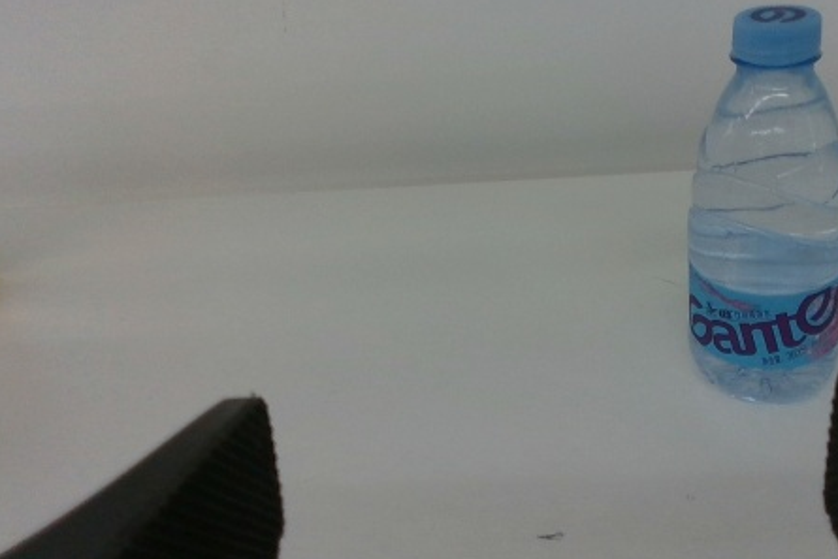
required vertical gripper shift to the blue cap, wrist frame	1.5 in up
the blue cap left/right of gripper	right
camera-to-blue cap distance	12.0 in
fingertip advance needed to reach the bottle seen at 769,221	8.3 in
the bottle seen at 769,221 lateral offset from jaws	3.5 in right
